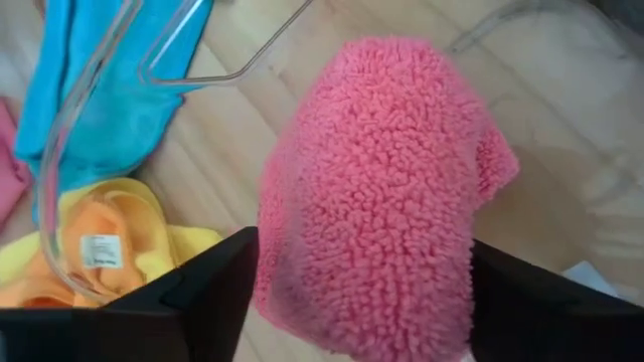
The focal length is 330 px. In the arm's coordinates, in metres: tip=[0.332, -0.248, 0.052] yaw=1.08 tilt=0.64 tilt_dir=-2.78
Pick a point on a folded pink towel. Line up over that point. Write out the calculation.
Folded pink towel: at (377, 191)
Spot straight below the gripper: (351, 237)
Error right in the picture ~ 0.019 m
Error up in the picture ~ 0.015 m
Picture right, in the arm's axes = (cos(yaw), sin(yaw)) = (cos(1.08), sin(1.08)) = (0.471, 0.882)
Picture up, in the arm's axes = (-sin(yaw), cos(yaw)) = (-0.882, 0.471)
Move = error right * picture right + error up * picture up = 0.019 * (0.471, 0.882) + 0.015 * (-0.882, 0.471) = (-0.004, 0.024) m
New position = tip + move = (0.332, -0.248) + (-0.004, 0.024) = (0.328, -0.224) m
Distance to move = sqrt((-0.004)**2 + 0.024**2) = 0.024 m
Lined up before the move (within 0.02 m)? 0.024 >= 0.02, so no
